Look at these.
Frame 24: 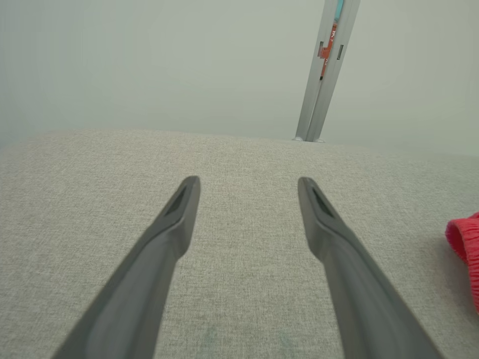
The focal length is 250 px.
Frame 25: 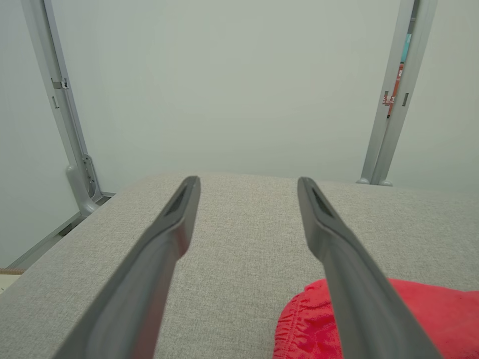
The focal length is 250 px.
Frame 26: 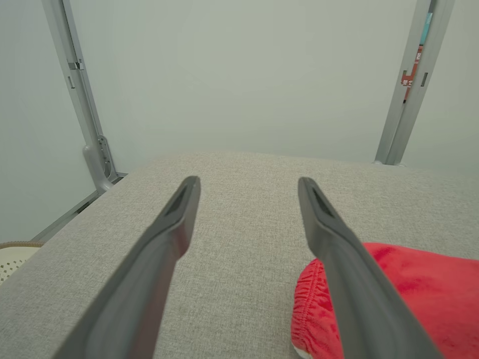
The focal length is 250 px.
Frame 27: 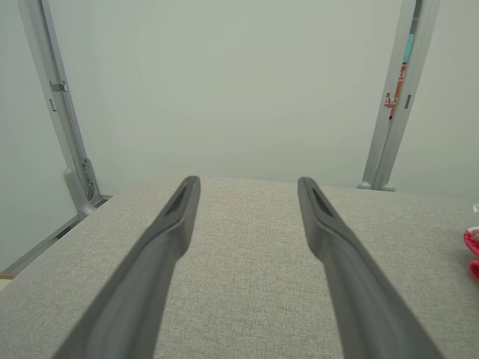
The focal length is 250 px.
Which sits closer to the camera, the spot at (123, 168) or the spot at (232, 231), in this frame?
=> The spot at (232, 231)
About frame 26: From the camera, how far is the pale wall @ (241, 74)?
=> Around 0.701 metres
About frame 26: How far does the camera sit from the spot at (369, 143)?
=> Around 0.717 metres
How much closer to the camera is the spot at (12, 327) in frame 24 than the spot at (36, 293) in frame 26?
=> 0.081 metres
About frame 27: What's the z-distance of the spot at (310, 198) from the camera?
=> Around 0.095 metres
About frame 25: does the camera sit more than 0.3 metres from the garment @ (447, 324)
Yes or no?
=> No
